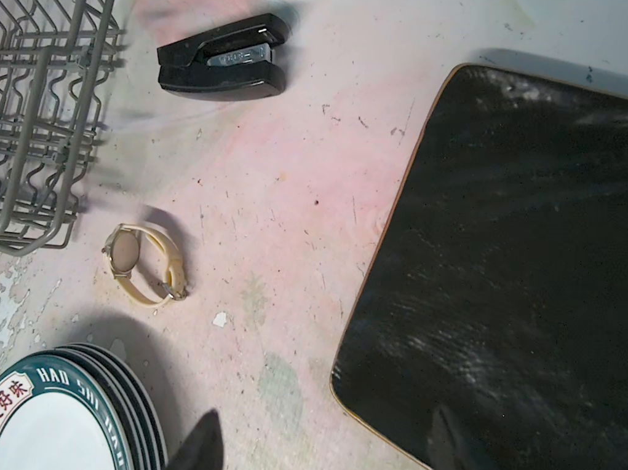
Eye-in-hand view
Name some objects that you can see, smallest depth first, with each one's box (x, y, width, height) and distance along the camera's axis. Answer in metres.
- black stapler: [157, 13, 133, 87], 0.301 m
- gold wristwatch: [103, 224, 84, 83], 0.318 m

